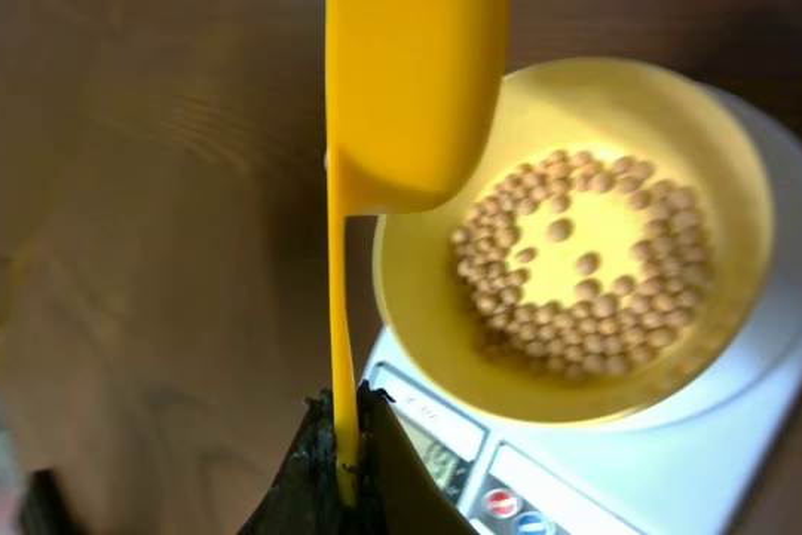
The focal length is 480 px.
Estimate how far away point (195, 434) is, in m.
0.380
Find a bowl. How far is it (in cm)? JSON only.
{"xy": [611, 106], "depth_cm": 16.0}
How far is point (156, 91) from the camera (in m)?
0.585
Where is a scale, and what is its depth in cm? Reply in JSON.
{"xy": [646, 473], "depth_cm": 16.9}
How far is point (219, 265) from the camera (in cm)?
41.1
